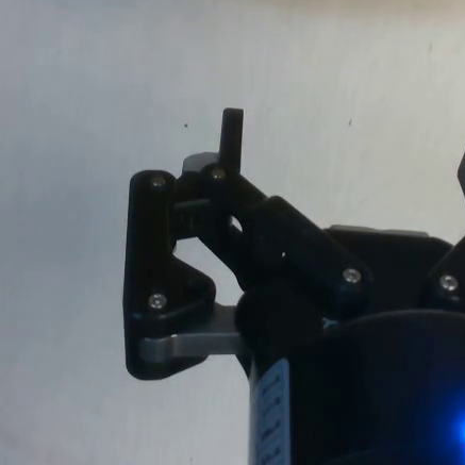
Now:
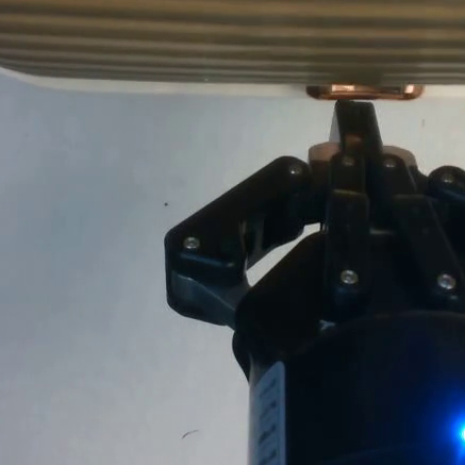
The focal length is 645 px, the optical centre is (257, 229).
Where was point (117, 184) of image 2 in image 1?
[140, 105]
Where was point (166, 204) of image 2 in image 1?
[186, 126]
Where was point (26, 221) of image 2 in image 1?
[53, 141]
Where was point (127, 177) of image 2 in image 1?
[149, 97]
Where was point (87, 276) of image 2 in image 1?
[109, 197]
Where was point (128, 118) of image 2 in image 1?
[152, 38]
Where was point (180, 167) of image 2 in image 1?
[199, 88]
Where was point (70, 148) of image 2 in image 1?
[97, 68]
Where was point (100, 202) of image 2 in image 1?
[123, 123]
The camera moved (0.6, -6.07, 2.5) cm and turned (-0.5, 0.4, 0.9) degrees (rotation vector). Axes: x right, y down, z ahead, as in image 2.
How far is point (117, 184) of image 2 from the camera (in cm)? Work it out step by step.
Same point in image 1: (140, 105)
Lens distortion: small
With the camera's turn undone = (140, 105) rotated by (0.5, -0.4, -0.9) degrees = (133, 101)
Parallax in y = 101 - 184 = -83 px
Pixels from centre = 101 - 229 = -128 px
Depth = (focal length · move down - pixels from centre · move ahead) / parallax = (645 · (-6.07) - (-128) · 2.5) / (-83) = (-3915.15 - (-320)) / (-83) = -3595.15 / (-83) = 43.3 cm
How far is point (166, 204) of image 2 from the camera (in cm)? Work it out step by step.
Same point in image 1: (186, 126)
Lens distortion: small
With the camera's turn undone = (186, 126) rotated by (0.5, -0.4, -0.9) degrees = (180, 121)
Parallax in y = 121 - 204 = -83 px
Pixels from centre = 121 - 229 = -108 px
Depth = (focal length · move down - pixels from centre · move ahead) / parallax = (645 · (-6.07) - (-108) · 2.5) / (-83) = (-3915.15 - (-270)) / (-83) = -3645.15 / (-83) = 43.9 cm
